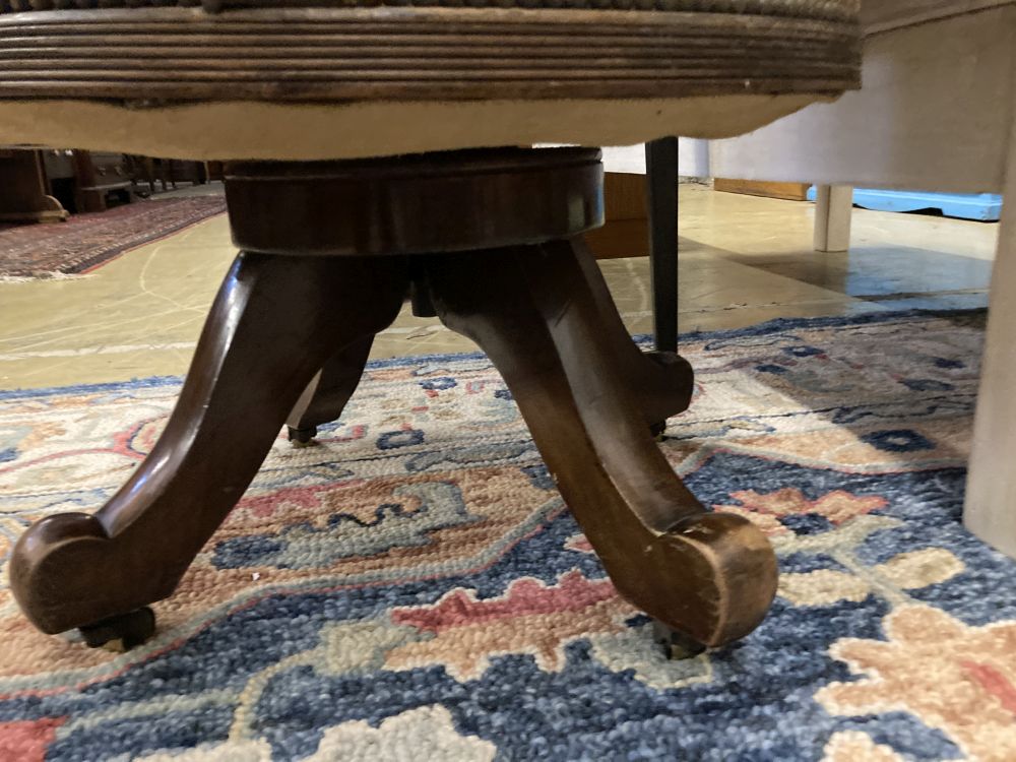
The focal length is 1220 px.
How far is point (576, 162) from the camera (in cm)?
77.1
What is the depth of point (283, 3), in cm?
52.4
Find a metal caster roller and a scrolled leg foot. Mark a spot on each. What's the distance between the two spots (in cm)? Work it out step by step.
Metal caster roller: at (121, 630), depth: about 75.6 cm
Scrolled leg foot: at (607, 443), depth: about 73.7 cm
Difference across the image: about 32.1 cm
Depth difference = 75.6 - 73.7 = 1.9 cm
Distance = sqrt(difference across the image^2 + depth difference^2) = sqrt(32.1^2 + 1.9^2) = 32.2 cm
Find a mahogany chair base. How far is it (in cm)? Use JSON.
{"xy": [327, 350], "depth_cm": 78.7}
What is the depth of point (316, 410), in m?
1.077
